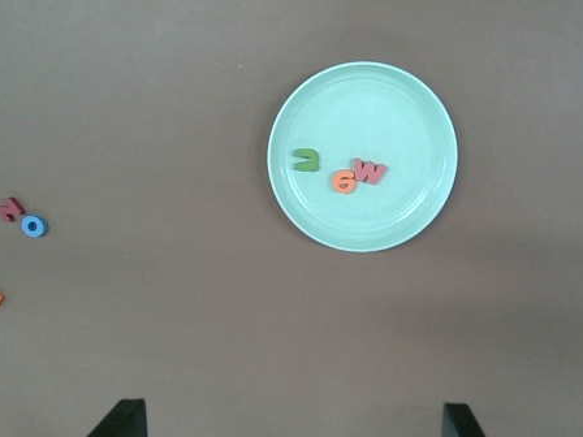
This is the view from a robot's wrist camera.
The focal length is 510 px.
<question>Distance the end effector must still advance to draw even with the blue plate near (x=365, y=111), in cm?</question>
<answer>Depth-wise, along the approach, the blue plate near (x=365, y=111) lies in front of the fingers by 39.0 cm.</answer>
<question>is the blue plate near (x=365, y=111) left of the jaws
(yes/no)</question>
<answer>no</answer>
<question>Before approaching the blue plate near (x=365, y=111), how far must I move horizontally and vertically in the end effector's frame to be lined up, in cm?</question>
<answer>The in-plane displacement from the gripper axis to the blue plate near (x=365, y=111) amounts to 4.9 cm right and 14.3 cm up.</answer>
